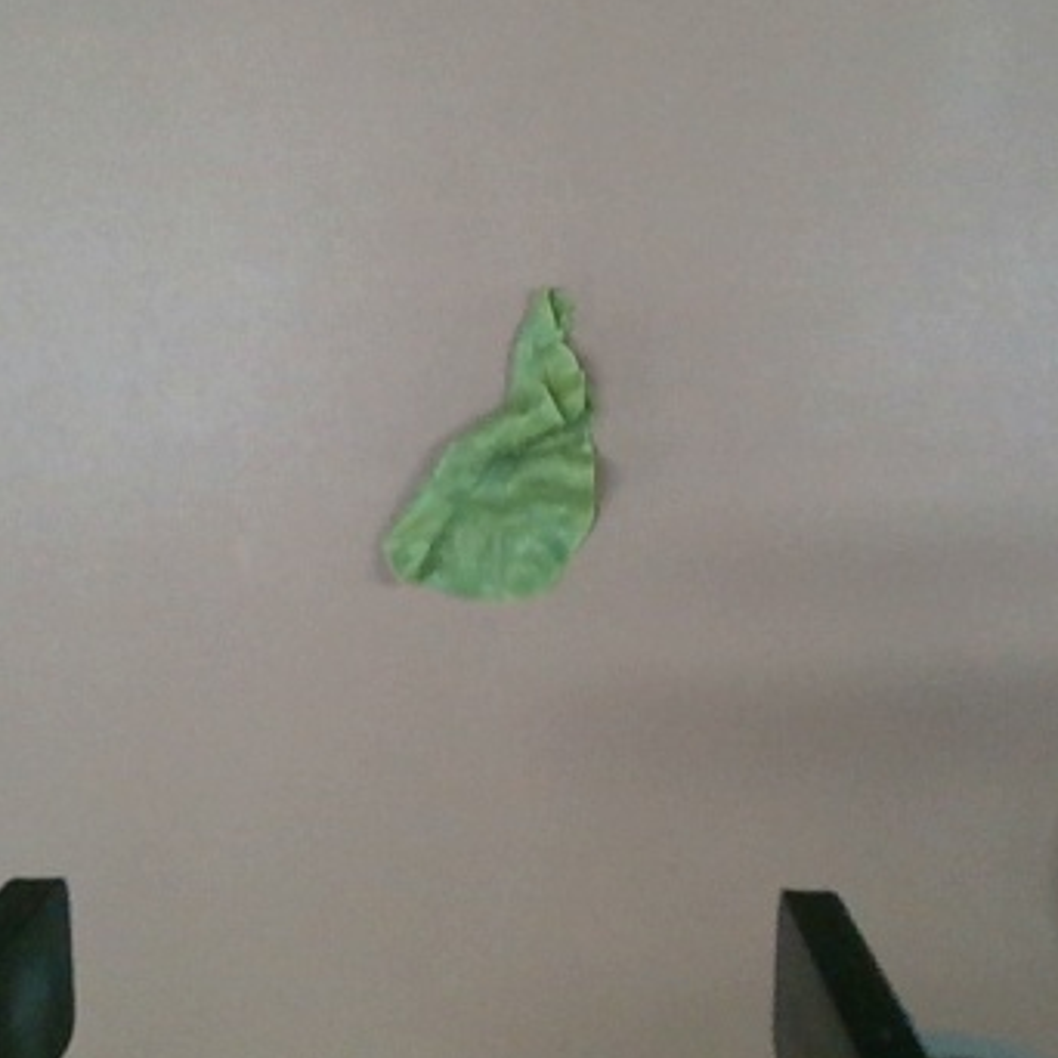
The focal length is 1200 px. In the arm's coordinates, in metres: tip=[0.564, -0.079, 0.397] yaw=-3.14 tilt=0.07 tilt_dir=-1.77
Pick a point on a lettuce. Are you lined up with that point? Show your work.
Lettuce: at (499, 493)
Going straight down, the gripper lands at: (470, 609)
Error right in the image: about 0.015 m
Error up in the image: about 0.054 m
Image right, in the arm's axes = (cos(yaw), sin(yaw)) = (cos(-3.14), sin(-3.14)) = (-1.000, -0.002)
Image up, in the arm's axes = (-sin(yaw), cos(yaw)) = (0.002, -1.000)
Move = error right * image right + error up * image up = 0.015 * (-1.000, -0.002) + 0.054 * (0.002, -1.000) = (-0.015, -0.054) m
New position = tip + move = (0.564, -0.079) + (-0.015, -0.054) = (0.549, -0.133) m
Distance to move = sqrt((-0.015)^2 + (-0.054)^2) = 0.056 m
Lined up (within 0.02 m)? 0.056 >= 0.02, so no
